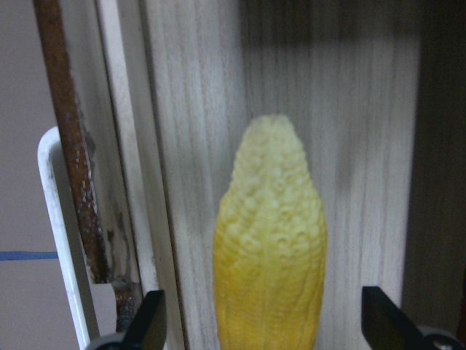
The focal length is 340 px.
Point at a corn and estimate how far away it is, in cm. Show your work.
Position in the image: (271, 229)
Edges: (215, 232), (326, 232)
Size in the image = 326 − 215 = 111 px
Actual size ≈ 5.1 cm
Depth = focal length × actual size / size in the image = 340 × 5.1 / 111 = 15.6 cm
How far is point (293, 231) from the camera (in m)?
0.146
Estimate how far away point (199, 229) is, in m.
0.209
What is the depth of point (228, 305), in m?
0.157
